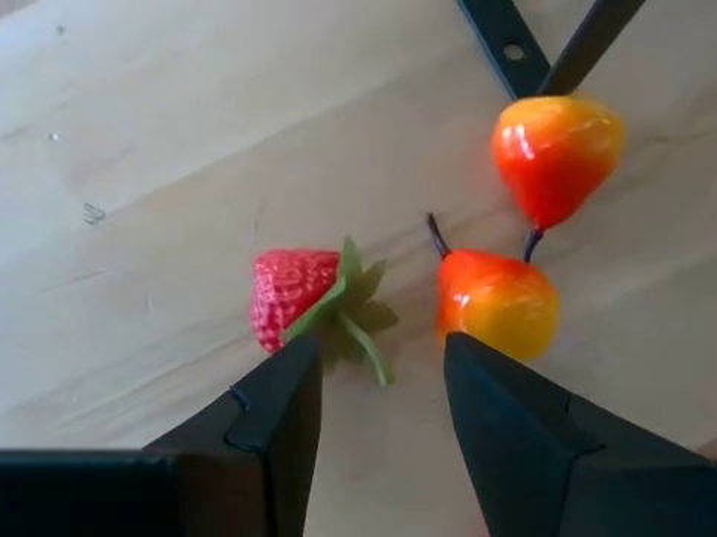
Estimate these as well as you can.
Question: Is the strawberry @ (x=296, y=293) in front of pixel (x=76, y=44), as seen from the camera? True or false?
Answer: true

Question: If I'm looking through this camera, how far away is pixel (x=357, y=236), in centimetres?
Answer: 14.9

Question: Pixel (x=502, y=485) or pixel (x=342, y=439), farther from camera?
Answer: pixel (x=342, y=439)

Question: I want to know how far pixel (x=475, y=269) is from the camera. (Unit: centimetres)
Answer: 12.6

